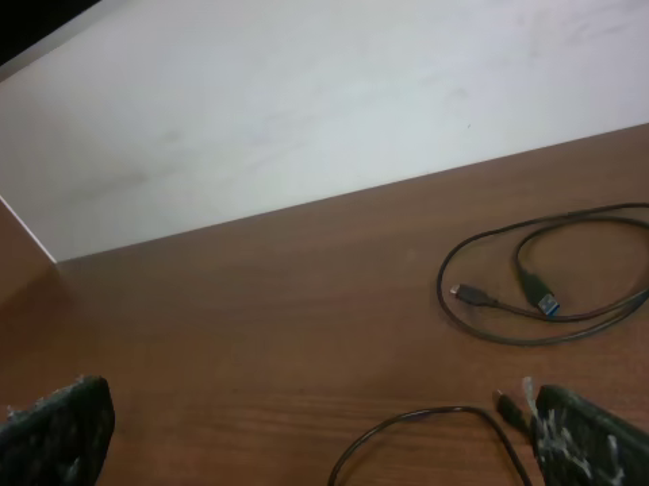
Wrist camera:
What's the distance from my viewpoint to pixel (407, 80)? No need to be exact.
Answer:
About 0.57 m
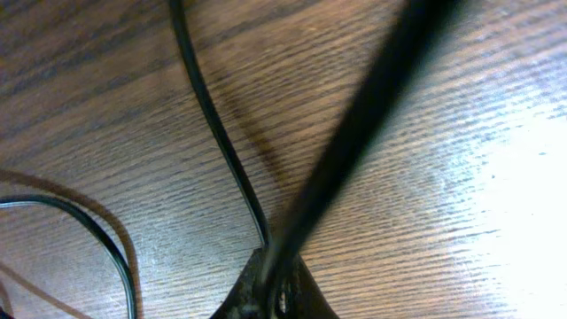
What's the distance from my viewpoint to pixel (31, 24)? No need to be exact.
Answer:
About 0.08 m
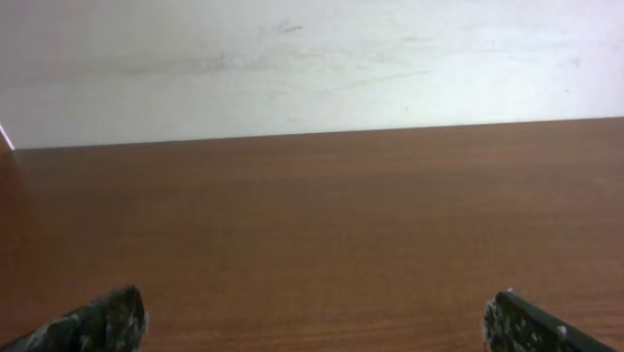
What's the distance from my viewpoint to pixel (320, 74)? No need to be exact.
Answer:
About 0.59 m
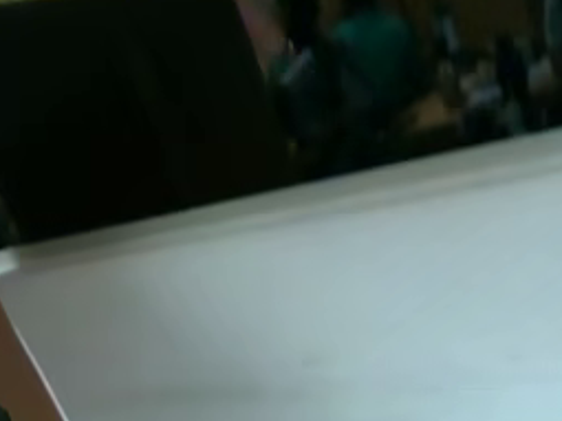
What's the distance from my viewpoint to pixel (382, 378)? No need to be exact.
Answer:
About 0.90 m
